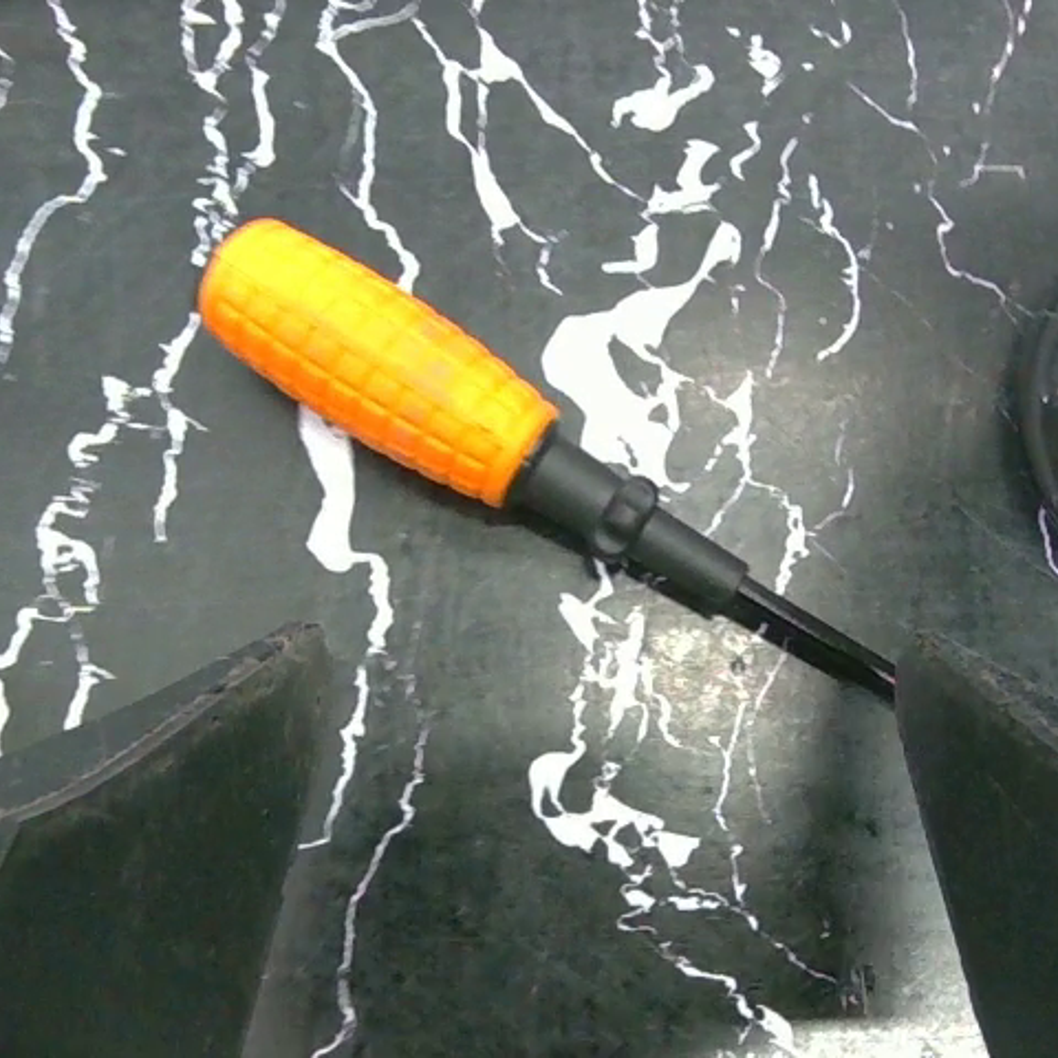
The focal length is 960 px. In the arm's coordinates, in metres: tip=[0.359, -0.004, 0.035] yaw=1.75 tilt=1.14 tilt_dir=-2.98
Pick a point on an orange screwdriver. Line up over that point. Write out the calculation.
Orange screwdriver: at (336, 336)
Where the gripper would land: (608, 669)
Offset right in the picture: about -0.046 m
Offset up in the picture: about 0.051 m
Picture right, in the arm's axes = (cos(yaw), sin(yaw)) = (cos(1.75), sin(1.75)) = (-0.178, 0.984)
Picture up, in the arm's axes = (-sin(yaw), cos(yaw)) = (-0.984, -0.178)
Move = offset right * picture right + offset up * picture up = -0.046 * (-0.178, 0.984) + 0.051 * (-0.984, -0.178) = (-0.042, -0.054) m
New position = tip + move = (0.359, -0.004) + (-0.042, -0.054) = (0.317, -0.058) m
Length of the move = sqrt((-0.042)^2 + (-0.054)^2) = 0.068 m
Lined up before the move (within 0.02 m)? 0.068 >= 0.02, so no
